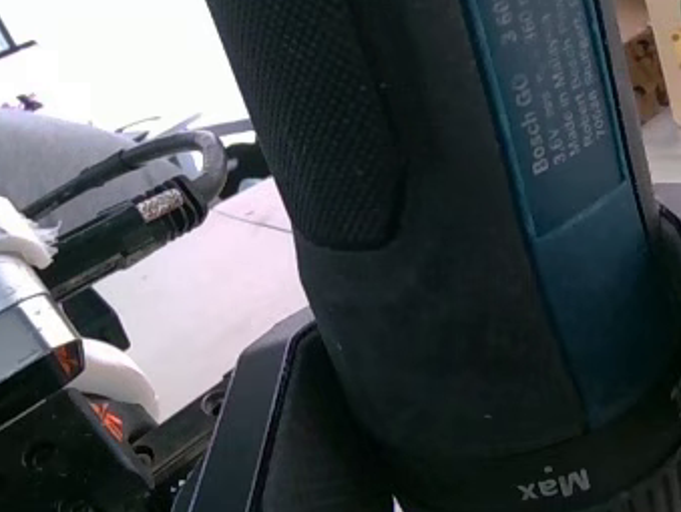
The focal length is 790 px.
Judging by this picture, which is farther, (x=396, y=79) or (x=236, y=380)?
(x=236, y=380)

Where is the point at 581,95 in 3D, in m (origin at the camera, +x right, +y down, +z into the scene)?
(0.019, -0.013, 0.061)

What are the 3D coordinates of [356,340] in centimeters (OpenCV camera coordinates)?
(0.2, 0.7, 7.1)

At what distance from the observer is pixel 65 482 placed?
151mm

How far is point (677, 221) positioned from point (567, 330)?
0.019 meters

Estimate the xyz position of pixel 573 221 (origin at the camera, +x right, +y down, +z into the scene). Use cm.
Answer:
(1.9, -0.3, 6.3)

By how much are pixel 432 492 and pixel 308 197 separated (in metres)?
0.033

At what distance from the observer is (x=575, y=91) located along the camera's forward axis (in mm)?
61

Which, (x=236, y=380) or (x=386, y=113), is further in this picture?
(x=236, y=380)

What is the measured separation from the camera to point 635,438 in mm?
71

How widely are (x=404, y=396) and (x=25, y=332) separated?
0.222 ft

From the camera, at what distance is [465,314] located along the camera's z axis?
0.065 metres

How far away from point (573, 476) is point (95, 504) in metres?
0.106

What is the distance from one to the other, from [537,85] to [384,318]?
0.077ft

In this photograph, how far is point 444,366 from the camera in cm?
6.8

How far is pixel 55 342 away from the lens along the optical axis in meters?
0.116

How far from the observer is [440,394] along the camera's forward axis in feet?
0.229

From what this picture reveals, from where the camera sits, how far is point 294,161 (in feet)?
0.213

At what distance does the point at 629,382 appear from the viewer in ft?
0.229
